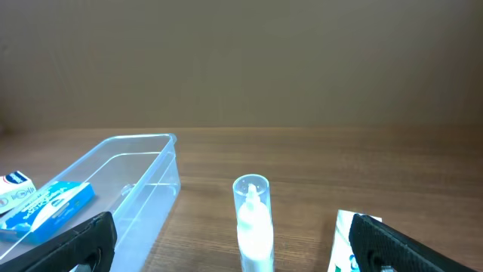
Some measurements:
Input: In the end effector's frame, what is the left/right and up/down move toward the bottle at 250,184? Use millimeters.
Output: 9 to the right, 46 down
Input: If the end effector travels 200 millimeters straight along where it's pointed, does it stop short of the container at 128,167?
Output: yep
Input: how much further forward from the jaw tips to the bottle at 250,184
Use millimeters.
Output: 90
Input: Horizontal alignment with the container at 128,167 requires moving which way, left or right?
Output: left
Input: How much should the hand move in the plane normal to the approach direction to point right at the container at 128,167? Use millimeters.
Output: 197 to the left, 159 down
